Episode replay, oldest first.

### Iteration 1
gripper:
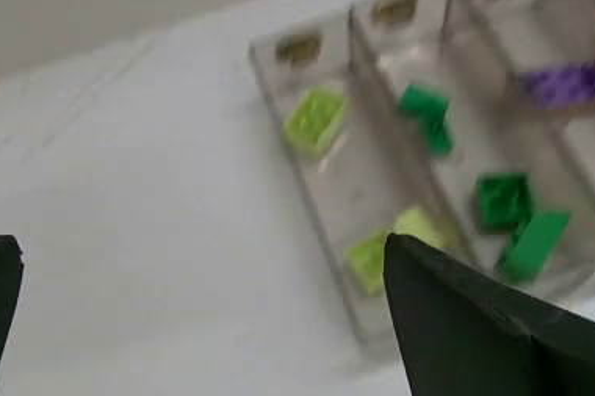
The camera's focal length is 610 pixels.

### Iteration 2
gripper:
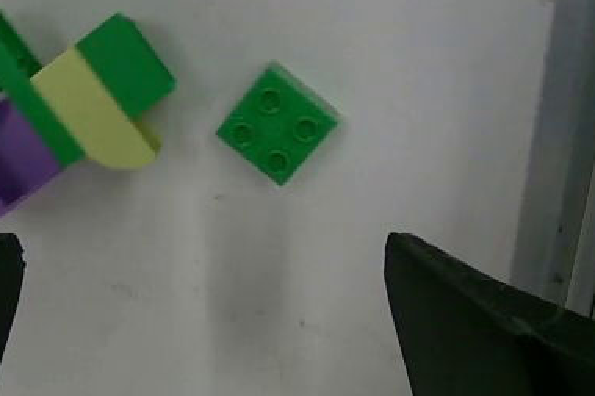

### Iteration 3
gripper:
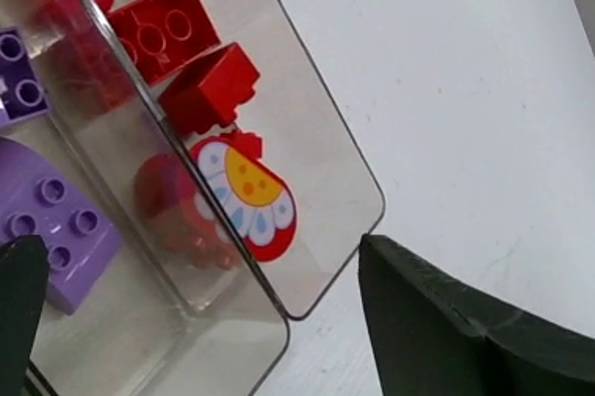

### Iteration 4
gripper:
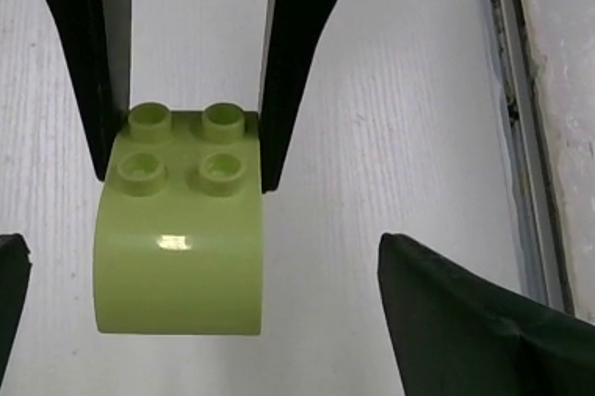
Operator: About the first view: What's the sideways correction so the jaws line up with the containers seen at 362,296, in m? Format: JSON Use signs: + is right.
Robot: {"right_m": 0.101}
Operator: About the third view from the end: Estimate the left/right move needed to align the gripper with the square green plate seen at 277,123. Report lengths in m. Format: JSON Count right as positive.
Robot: {"right_m": 0.026}
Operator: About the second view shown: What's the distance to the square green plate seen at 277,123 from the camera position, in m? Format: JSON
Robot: {"answer_m": 0.216}
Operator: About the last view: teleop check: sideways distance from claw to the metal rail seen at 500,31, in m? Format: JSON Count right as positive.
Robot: {"right_m": 0.209}
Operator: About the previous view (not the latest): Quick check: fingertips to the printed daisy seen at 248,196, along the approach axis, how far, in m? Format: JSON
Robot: {"answer_m": 0.071}
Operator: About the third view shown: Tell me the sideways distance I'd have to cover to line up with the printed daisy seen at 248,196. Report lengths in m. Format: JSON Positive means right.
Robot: {"right_m": 0.017}
